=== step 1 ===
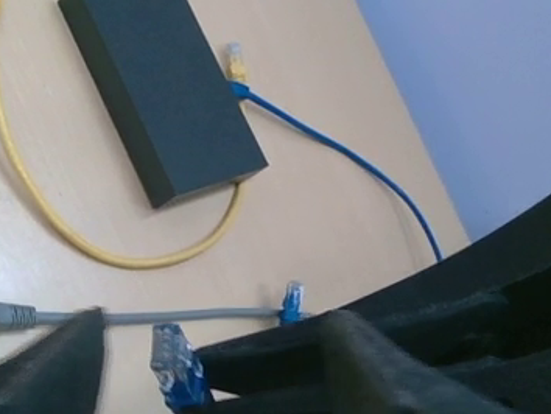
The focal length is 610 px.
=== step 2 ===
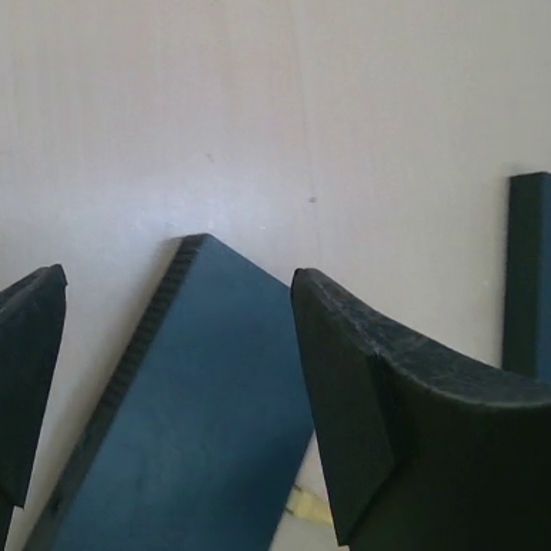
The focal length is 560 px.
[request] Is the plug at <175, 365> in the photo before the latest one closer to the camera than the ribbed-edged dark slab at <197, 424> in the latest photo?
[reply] Yes.
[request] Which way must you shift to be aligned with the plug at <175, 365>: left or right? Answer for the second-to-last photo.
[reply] Left.
